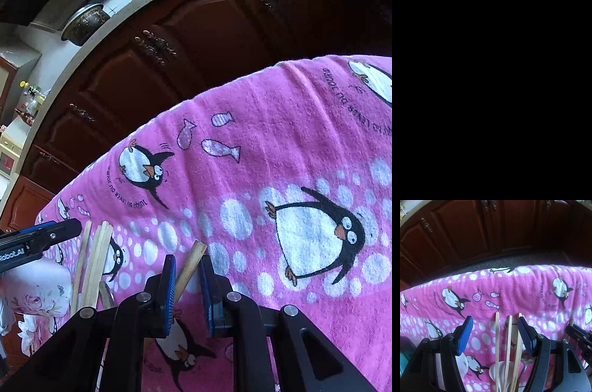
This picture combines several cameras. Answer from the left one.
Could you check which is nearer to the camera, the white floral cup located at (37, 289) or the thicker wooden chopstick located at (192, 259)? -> the thicker wooden chopstick
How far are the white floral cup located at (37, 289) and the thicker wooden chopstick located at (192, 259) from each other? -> approx. 22.9 cm
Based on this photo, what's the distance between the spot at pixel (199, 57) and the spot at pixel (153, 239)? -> approx. 64.7 cm
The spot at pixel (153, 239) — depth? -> approx. 14.8 cm
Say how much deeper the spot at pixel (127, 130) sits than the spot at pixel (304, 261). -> approx. 68.9 cm
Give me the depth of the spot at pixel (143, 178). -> approx. 14.3 cm
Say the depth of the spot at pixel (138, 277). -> approx. 14.2 cm
